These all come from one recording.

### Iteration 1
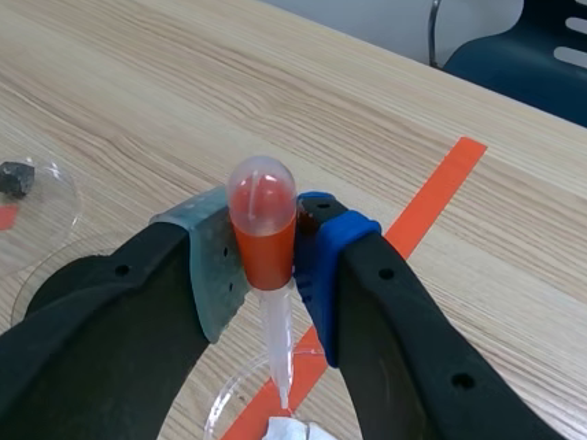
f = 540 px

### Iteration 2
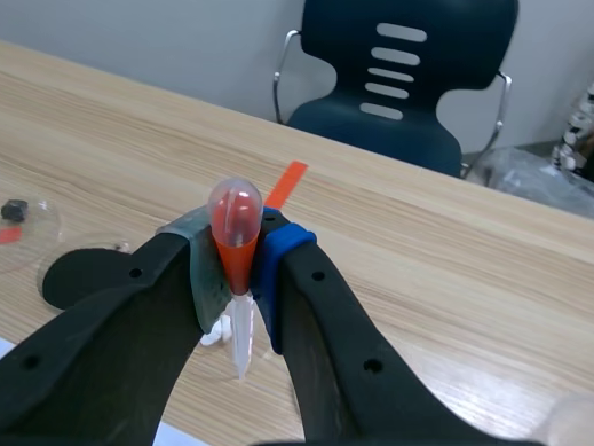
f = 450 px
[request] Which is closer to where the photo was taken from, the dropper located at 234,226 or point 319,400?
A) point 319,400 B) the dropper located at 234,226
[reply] A
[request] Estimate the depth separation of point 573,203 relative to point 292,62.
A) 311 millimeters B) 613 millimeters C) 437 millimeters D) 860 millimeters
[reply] A
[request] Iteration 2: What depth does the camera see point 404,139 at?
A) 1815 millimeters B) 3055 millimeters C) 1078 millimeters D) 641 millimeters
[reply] C
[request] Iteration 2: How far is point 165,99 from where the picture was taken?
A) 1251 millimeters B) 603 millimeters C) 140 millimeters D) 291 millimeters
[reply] B
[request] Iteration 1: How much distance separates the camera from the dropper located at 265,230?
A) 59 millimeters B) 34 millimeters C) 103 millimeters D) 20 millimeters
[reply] C
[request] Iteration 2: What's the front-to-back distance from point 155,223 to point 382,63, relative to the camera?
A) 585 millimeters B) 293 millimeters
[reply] A
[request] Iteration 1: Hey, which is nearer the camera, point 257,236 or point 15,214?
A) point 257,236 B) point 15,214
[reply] A
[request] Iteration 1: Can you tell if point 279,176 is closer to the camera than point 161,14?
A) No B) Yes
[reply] B
